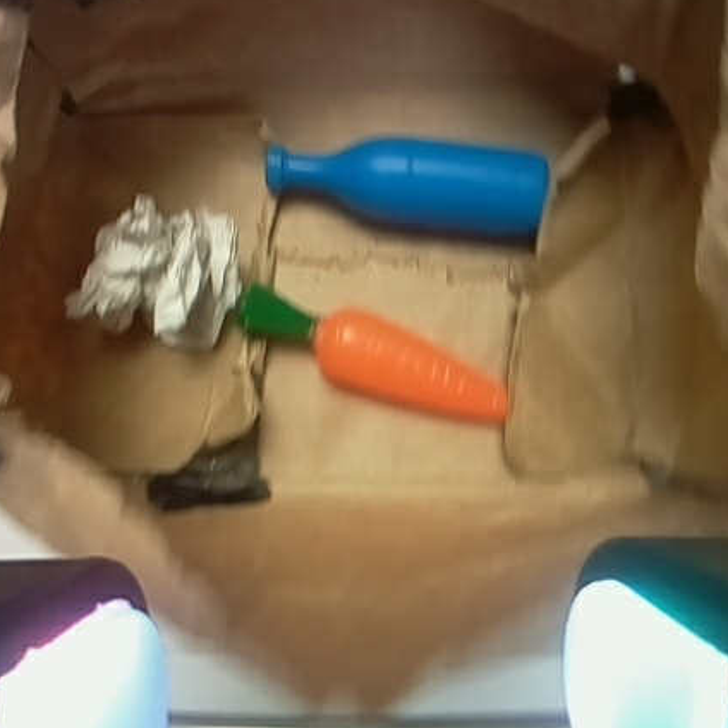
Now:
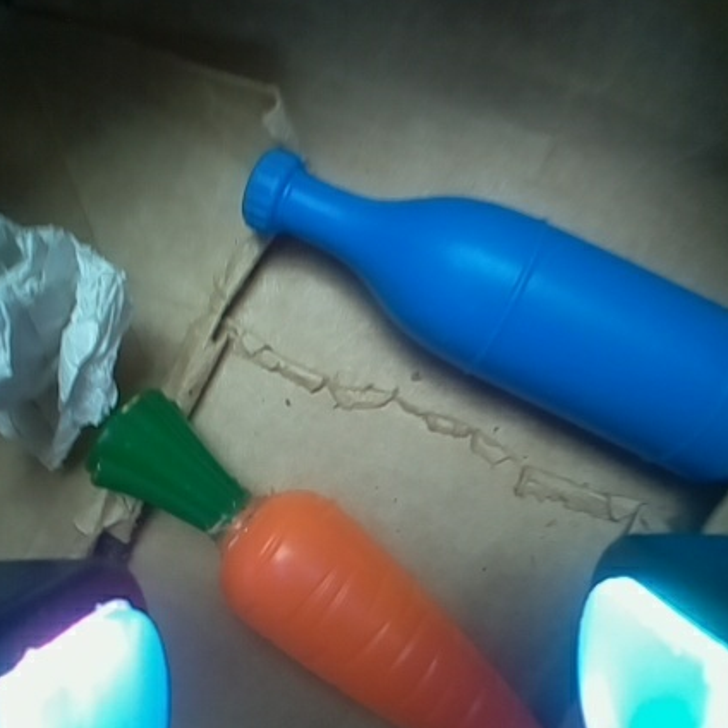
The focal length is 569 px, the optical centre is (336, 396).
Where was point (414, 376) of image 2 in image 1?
[376, 240]
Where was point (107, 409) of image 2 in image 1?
[237, 295]
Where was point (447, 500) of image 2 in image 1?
[414, 297]
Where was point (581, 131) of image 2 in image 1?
[415, 88]
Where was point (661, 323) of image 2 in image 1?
[479, 165]
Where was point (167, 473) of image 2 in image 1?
[277, 315]
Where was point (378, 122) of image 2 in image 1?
[310, 118]
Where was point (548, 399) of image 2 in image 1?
[442, 220]
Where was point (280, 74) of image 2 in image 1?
[253, 108]
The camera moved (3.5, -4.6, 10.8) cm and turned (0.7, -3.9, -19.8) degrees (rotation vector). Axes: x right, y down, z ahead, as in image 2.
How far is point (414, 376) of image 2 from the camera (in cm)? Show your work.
Same point in image 1: (376, 240)
Lens distortion: small
With the camera's turn undone = (376, 240) rotated by (-0.7, 3.9, 19.8) degrees = (464, 275)
Parallax in y = 275 - 376 = -101 px
Pixels from centre = 275 - 396 = -121 px
Depth = (focal length · move down - pixels from centre · move ahead) / parallax = (569 · (-4.6) - (-121) · 10.8) / (-101) = (-2617.4 - (-1306.8)) / (-101) = -1310.6 / (-101) = 13.0 cm
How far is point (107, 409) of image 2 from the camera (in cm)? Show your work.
Same point in image 1: (237, 295)
Lens distortion: small
With the camera's turn undone = (237, 295) rotated by (-0.7, 3.9, 19.8) degrees = (314, 282)
Parallax in x = 314 - 107 = 207 px
Pixels from centre = 314 - 336 = -22 px
Depth = (focal length · move right - pixels from centre · move ahead) / parallax = (569 · 3.5 - (-22) · 10.8) / 207 = (1991.5 - (-237.6)) / 207 = 2229.1 / 207 = 10.8 cm
